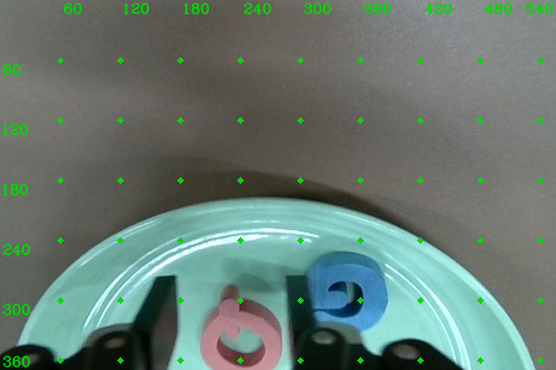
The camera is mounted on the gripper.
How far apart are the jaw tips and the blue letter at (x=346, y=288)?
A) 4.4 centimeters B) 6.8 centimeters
A)
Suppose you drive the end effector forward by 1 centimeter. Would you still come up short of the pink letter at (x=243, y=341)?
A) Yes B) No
A)
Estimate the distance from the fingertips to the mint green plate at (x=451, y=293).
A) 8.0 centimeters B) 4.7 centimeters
A)
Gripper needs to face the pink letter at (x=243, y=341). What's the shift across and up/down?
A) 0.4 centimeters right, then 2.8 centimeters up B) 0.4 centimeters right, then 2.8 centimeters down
B)
